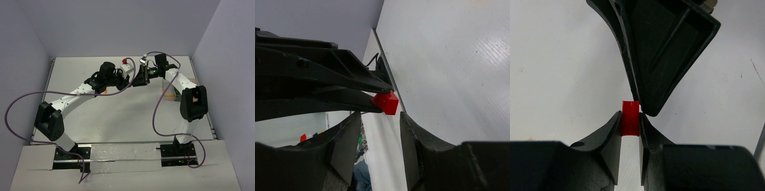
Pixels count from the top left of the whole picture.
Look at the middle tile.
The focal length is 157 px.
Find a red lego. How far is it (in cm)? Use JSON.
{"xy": [388, 101], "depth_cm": 14.2}
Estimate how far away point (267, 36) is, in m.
0.142
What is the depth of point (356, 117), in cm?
12.7
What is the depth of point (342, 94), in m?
0.148
